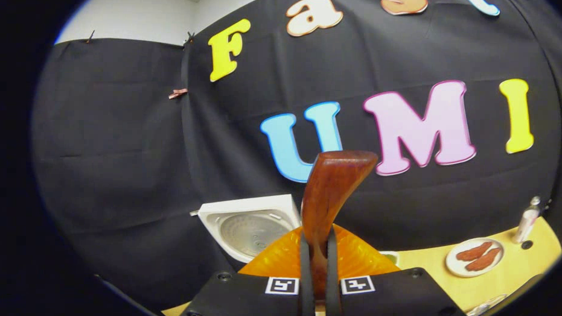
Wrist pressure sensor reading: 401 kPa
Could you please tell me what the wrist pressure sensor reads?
It reads 401 kPa.
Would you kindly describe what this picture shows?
A gripper with orange fingers holds a brown wooden-looking object in front of a black cloth decorated with colorful letters, with a white basin and a plate nearby.
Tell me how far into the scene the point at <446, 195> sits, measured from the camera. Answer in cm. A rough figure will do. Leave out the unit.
47
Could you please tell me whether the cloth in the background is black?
Yes, the cloth in the background is black.
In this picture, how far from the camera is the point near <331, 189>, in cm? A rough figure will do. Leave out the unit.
9
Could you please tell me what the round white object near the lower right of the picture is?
It is a white plate with brown pieces on it.
